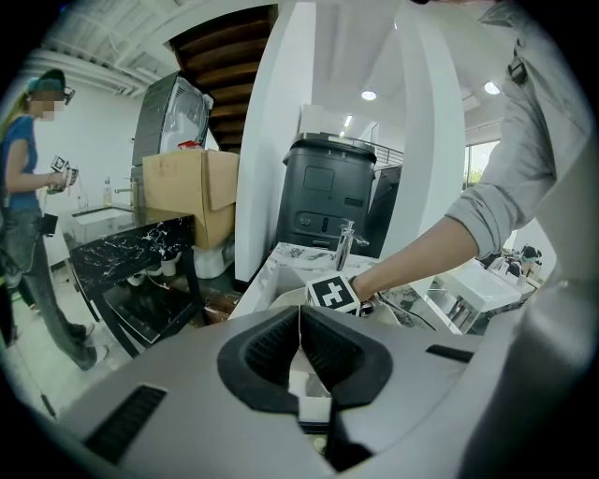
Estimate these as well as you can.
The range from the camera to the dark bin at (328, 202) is 80 centimetres.
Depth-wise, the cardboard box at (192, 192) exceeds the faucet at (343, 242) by 8 centimetres.
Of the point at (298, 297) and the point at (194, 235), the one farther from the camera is the point at (194, 235).
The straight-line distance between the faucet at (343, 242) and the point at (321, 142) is 58 centimetres.
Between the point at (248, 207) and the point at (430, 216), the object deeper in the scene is the point at (248, 207).
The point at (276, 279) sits 44 centimetres from the camera.
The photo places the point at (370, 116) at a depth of 369 centimetres.
